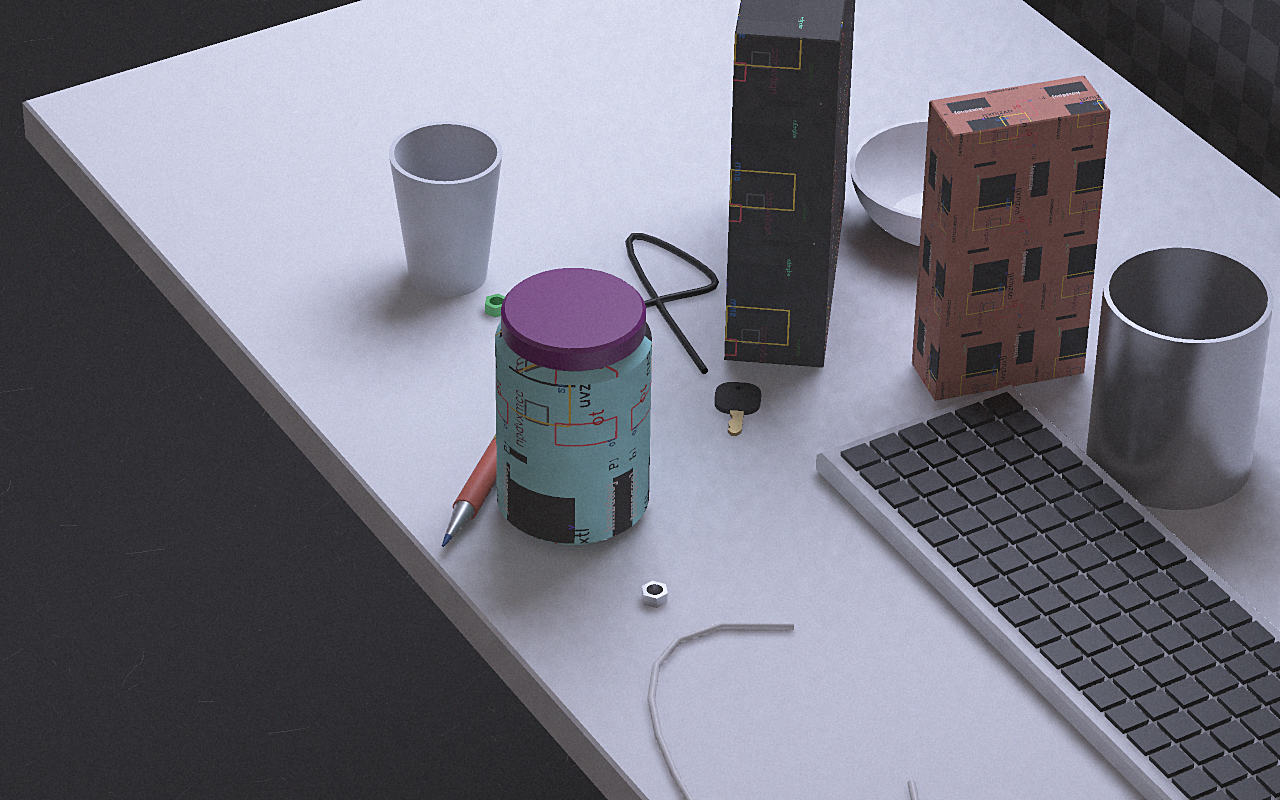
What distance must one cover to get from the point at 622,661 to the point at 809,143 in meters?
0.317

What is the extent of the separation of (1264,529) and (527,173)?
53.1cm

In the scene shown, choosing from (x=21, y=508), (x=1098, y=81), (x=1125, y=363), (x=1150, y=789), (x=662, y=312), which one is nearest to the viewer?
(x=1150, y=789)

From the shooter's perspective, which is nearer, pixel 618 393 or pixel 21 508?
pixel 618 393

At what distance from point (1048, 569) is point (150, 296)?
1.592 m

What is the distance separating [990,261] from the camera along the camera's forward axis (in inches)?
86.83

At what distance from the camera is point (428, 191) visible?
227.4cm

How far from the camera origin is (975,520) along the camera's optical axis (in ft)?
7.028

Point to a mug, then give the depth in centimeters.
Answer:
(1184, 387), 212.8 centimeters

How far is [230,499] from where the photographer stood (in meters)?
3.321

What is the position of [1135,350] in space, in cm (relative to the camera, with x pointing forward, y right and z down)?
(212.8, 26.5, -2.6)

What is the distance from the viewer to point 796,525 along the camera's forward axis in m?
2.164

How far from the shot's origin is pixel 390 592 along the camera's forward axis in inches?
127.06

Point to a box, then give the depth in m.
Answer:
(787, 177), 2.202 m

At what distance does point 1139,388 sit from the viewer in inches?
84.22

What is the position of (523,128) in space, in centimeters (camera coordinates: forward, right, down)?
(247.3, -7.2, -16.9)

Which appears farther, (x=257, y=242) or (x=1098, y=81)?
(x=1098, y=81)

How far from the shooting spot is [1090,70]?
8.317 ft

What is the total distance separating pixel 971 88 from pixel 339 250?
1.411 ft
